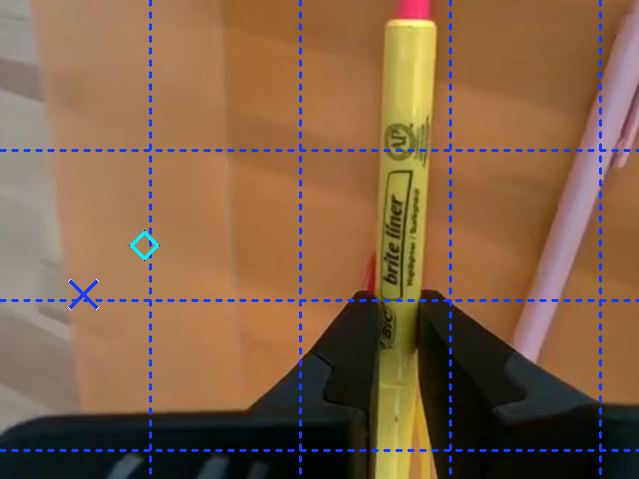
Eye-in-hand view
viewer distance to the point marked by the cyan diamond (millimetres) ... 197
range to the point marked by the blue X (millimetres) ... 211
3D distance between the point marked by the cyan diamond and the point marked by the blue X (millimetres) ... 40
